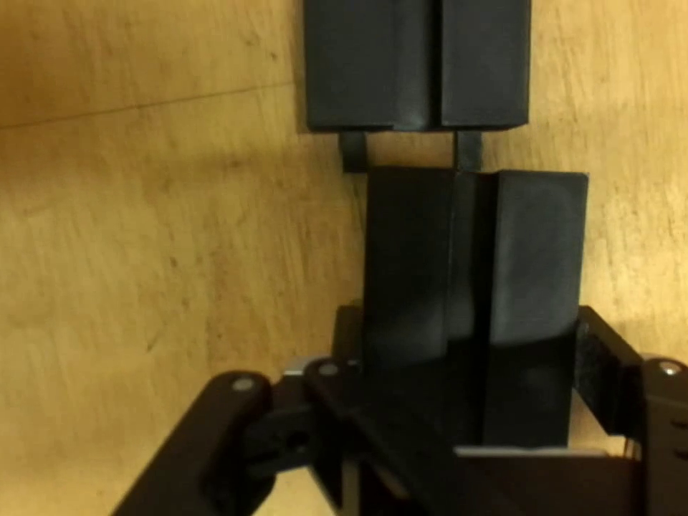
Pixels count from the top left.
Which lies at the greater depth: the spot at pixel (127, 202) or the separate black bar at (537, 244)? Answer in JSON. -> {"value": "spot at pixel (127, 202)"}
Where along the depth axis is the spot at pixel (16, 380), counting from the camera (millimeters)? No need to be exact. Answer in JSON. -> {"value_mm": 171}
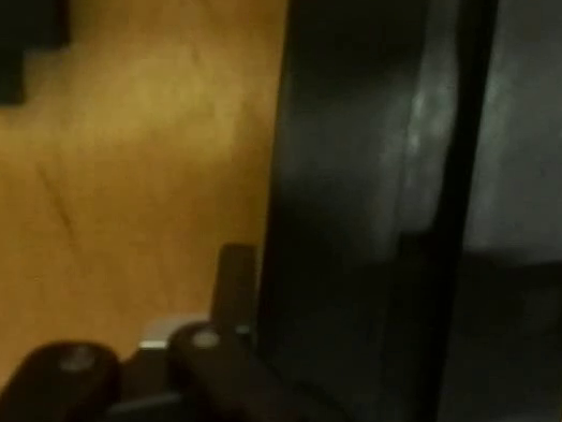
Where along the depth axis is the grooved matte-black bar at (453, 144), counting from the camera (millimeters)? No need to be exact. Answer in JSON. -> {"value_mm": 157}
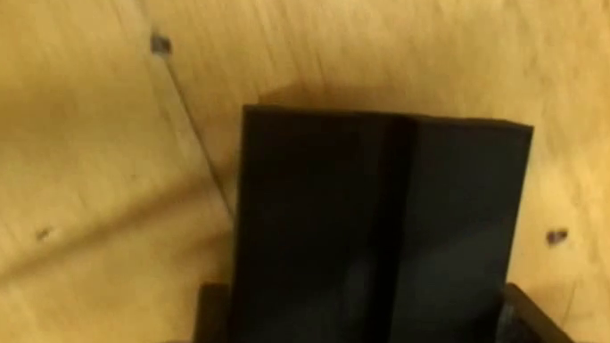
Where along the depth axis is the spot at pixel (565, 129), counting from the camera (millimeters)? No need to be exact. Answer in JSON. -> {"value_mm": 176}
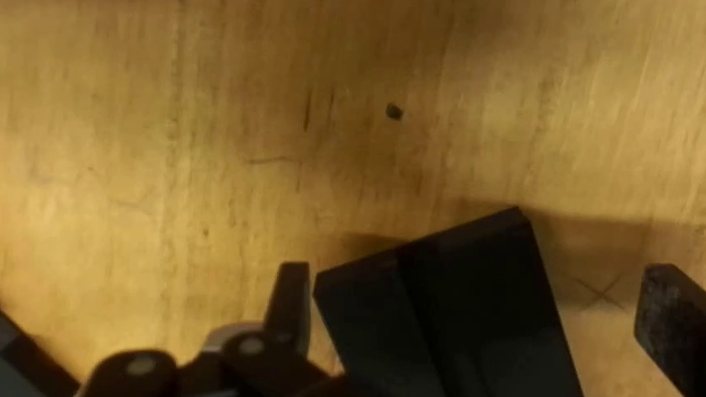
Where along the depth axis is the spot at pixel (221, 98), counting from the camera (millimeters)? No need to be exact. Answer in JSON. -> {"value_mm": 171}
